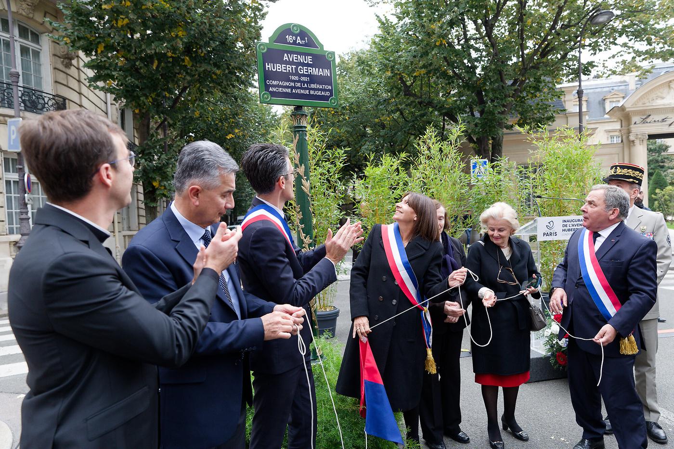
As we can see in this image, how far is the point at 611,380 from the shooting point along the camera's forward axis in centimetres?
305

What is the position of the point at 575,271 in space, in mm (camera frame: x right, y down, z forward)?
(1784, 353, 3344)

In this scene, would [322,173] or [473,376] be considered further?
[322,173]

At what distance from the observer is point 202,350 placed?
1.65m

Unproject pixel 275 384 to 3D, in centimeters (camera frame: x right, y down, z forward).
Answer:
(-32, 84, 234)

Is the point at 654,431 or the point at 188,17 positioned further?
the point at 188,17

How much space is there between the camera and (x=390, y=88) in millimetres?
16312

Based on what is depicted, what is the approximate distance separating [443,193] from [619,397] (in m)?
3.96

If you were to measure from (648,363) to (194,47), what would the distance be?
10.9 metres

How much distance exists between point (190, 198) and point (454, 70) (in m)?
14.0

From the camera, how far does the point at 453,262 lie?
3773 mm

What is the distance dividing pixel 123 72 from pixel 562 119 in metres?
22.2

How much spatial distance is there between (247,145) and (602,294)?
60.3ft

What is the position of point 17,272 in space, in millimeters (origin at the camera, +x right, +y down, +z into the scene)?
(-865, 129, 1211)

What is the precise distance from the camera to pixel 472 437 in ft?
12.1

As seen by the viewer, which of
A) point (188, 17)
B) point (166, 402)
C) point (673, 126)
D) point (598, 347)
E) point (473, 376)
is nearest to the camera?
point (166, 402)

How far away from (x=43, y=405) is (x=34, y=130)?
0.76 m

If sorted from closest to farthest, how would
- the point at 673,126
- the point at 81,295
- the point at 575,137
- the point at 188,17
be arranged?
1. the point at 81,295
2. the point at 575,137
3. the point at 188,17
4. the point at 673,126

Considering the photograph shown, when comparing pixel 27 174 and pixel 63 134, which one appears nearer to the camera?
pixel 63 134

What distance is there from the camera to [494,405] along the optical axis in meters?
3.52

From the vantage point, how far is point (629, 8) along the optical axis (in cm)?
1311

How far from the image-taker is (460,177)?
6.94 meters

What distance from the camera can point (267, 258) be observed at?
2.20 meters
